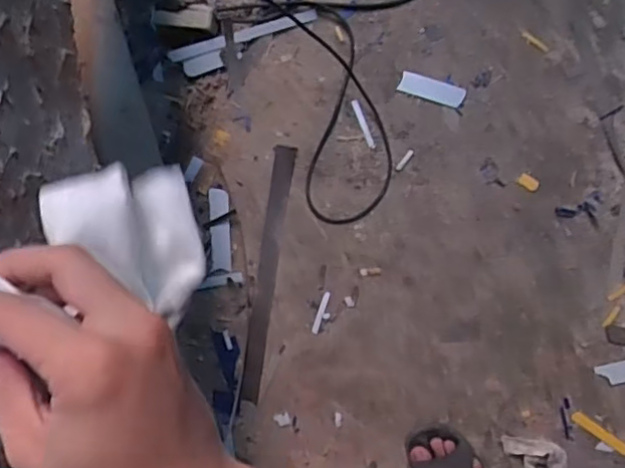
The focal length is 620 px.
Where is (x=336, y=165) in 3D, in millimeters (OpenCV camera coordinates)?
(42, -123, 1105)

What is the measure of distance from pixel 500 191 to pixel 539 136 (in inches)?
4.53

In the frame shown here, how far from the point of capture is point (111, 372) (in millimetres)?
227

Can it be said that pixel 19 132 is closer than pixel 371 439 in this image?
Yes

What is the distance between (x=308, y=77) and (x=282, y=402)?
0.585m

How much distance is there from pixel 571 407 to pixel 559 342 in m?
0.110

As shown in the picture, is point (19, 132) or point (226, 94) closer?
point (19, 132)

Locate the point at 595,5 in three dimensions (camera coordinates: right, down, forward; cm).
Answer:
(48.9, -39.5, 106.8)

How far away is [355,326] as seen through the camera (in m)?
1.104

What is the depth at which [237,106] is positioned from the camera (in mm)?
1122

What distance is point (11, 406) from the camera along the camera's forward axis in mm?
247

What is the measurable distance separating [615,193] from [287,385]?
65.4cm

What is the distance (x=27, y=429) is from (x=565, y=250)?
0.983m

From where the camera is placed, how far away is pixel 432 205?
1076mm

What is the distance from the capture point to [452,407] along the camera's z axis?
3.516 ft

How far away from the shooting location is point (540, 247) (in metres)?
1.063

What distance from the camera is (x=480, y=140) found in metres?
1.075

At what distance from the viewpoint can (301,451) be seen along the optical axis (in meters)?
1.104

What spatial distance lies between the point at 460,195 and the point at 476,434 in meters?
0.414

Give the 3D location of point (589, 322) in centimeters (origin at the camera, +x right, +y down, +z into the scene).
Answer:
(46.8, 15.0, 104.5)

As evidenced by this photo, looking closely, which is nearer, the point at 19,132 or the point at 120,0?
the point at 19,132
